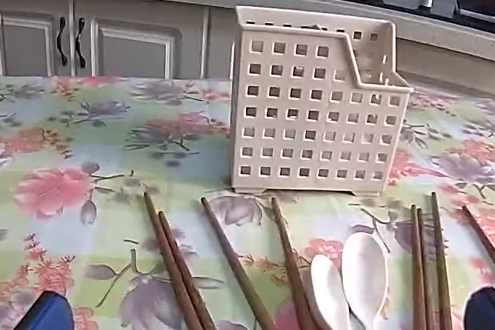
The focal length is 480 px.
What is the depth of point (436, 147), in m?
0.556
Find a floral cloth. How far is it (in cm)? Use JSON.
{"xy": [17, 202], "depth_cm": 36.7}
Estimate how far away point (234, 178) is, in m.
0.408
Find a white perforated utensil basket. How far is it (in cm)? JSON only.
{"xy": [320, 95], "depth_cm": 38.0}
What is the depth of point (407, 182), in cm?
46.6
